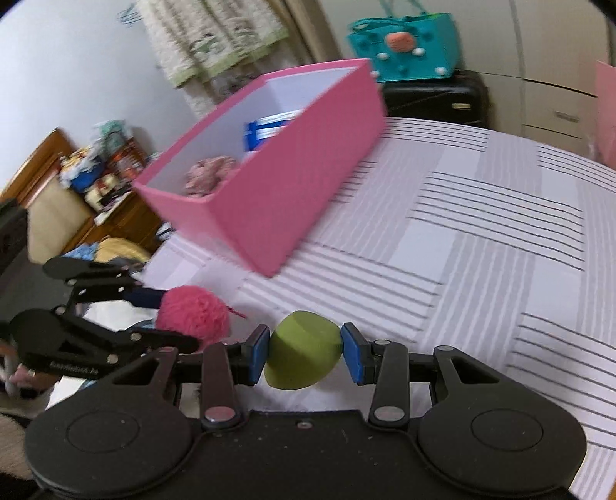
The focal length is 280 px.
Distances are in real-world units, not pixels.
Q1. What distance is there between the point at [71, 240] and the point at [169, 53]?
A1. around 39.9 in

Q2. What distance is there between the point at [243, 217] and the point at [91, 261]?
A2. around 6.0 in

Q3. What distance is there between the point at [445, 325] and the point at [364, 364]?
A3. around 4.8 in

Q4. So how far away from us is the point at [71, 240] in this picture?
A4. around 43.6 in

Q5. Estimate the distance from the camera to the point at [169, 53].
A5. around 30.5 in

Q6. In terms of distance from the camera, by what margin does the point at [188, 226] exceed the point at [243, 217]?
A6. around 2.6 in

